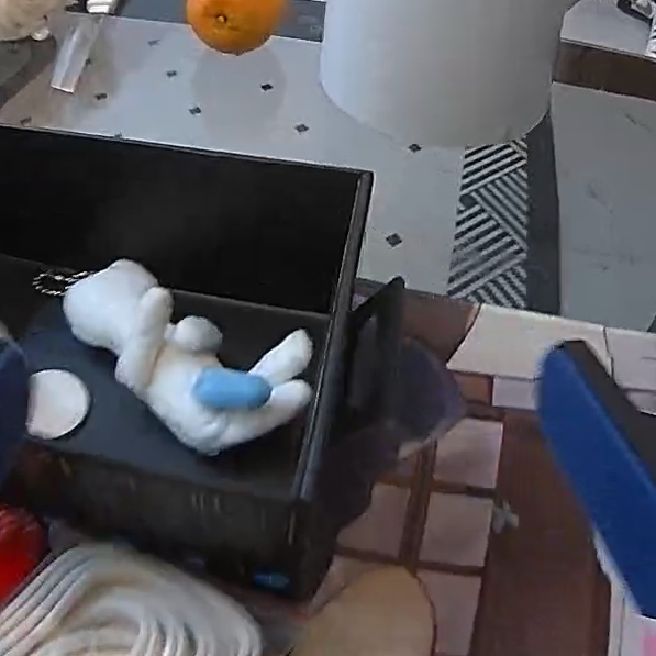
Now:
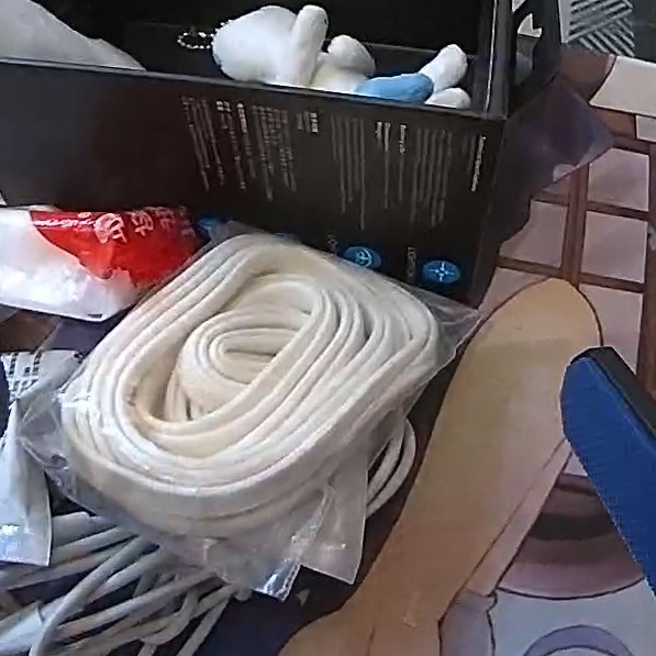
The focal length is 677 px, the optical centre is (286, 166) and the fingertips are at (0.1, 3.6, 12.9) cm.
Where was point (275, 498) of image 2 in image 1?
out of view
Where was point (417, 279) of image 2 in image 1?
[248, 583]
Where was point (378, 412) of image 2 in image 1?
out of view
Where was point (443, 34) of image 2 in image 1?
[298, 302]
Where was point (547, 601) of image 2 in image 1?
out of view
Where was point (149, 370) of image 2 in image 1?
out of view
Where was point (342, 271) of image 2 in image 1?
[171, 585]
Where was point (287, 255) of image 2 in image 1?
[118, 572]
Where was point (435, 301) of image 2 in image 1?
[264, 606]
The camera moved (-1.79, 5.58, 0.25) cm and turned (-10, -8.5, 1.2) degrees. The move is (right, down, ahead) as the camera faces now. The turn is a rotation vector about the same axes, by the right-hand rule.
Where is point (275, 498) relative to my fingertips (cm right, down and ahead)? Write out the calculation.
Same point in image 1: out of view, so can't triangulate
Estimated depth ≈ 11.1 cm
Right of the camera ≈ -0.2 cm
Down from the camera ≈ 6.0 cm
From the fingertips = (right, down, depth) - fingertips = (-0.2, 6.0, 11.1) - (0.1, 3.6, 12.9) = (-0.3, 2.4, -1.8) cm
If I closed now, would that point be between the fingertips? maybe
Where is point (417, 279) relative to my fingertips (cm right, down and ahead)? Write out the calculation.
Same point in image 1: (248, 583)
Lens distortion: too large to triangulate
Estimated depth ≈ 17.9 cm
Right of the camera = (x - centre x) * depth / focal length = (417 - 286) * 17.9 / 677 = 3.5 cm
Down from the camera = (y - centre y) * depth / focal length = (279 - 166) * 17.9 / 677 = 3.0 cm
From the fingertips = (right, down, depth) - fingertips = (3.5, 3.0, 17.9) - (0.1, 3.6, 12.9) = (3.4, -0.6, 5.0) cm
If I closed now, would that point be between the fingertips? no
